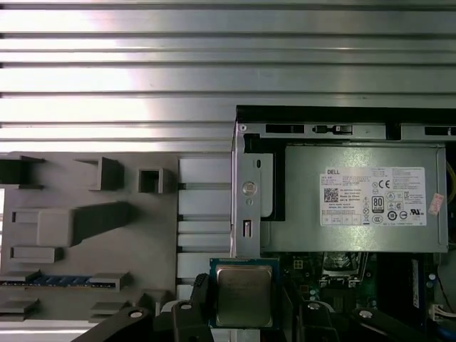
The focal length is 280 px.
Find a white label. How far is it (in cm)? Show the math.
Pixel: (358, 196)
Endpoints: (320, 196), (425, 196)
Apparent size = 425 - 320 = 105 px
True size ≈ 7.7 cm
Depth = focal length × true size / apparent size = 280 × 7.7 / 105 = 20.5 cm
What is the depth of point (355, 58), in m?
0.370
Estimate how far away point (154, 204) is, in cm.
35.2
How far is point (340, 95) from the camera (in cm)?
36.7
